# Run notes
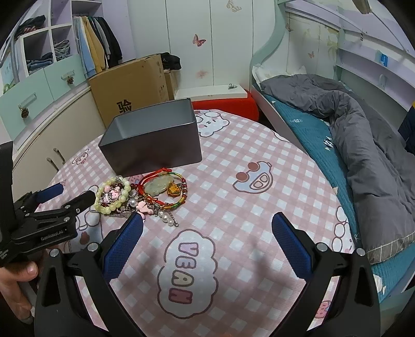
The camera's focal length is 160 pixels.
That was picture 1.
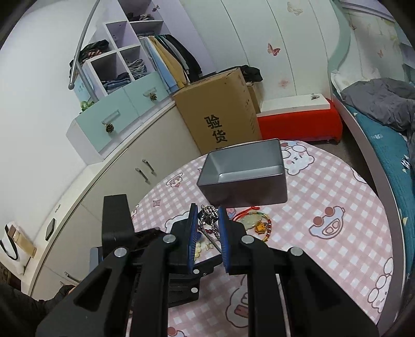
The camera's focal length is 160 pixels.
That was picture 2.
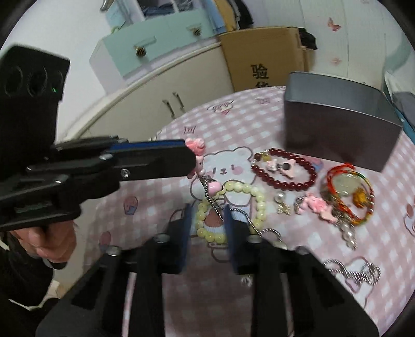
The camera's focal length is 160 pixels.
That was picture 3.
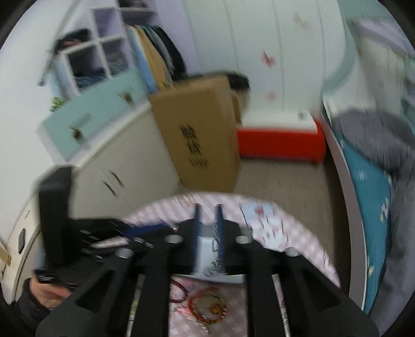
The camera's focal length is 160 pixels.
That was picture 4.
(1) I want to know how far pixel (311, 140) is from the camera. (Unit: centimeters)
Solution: 103.8 cm
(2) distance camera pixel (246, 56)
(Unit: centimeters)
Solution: 107.3 cm
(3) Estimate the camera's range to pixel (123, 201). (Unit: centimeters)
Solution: 80.6 cm
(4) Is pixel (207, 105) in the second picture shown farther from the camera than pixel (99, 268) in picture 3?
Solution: yes
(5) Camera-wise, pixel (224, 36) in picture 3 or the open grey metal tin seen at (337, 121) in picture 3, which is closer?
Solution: the open grey metal tin seen at (337, 121) in picture 3
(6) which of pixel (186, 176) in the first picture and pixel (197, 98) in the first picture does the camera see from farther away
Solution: pixel (197, 98) in the first picture
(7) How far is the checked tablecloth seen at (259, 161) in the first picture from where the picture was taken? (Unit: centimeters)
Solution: 23.0 cm
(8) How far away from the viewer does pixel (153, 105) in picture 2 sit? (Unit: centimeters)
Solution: 100.7 cm
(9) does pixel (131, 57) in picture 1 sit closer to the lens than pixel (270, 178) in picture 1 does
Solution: no
